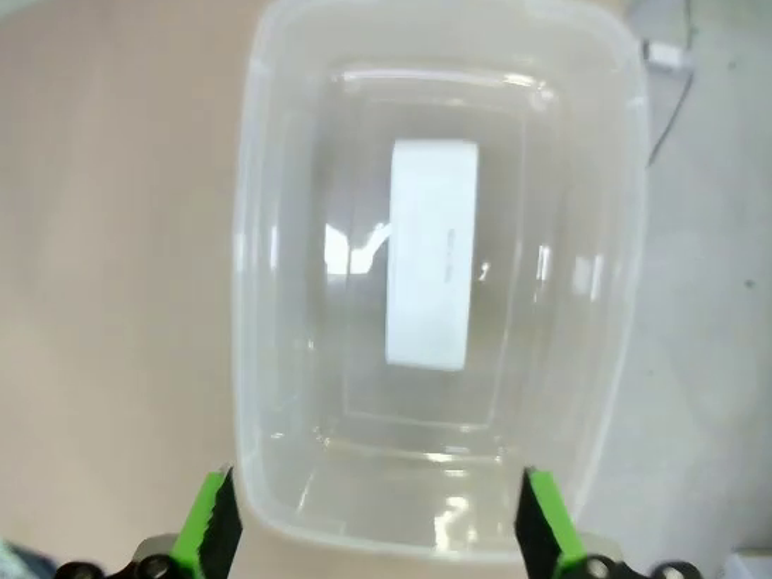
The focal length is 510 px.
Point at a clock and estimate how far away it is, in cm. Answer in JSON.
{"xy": [433, 254], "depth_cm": 28.0}
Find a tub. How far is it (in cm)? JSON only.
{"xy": [268, 339], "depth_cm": 30.3}
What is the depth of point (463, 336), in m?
0.290
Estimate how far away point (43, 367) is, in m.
0.428
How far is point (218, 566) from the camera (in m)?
0.114
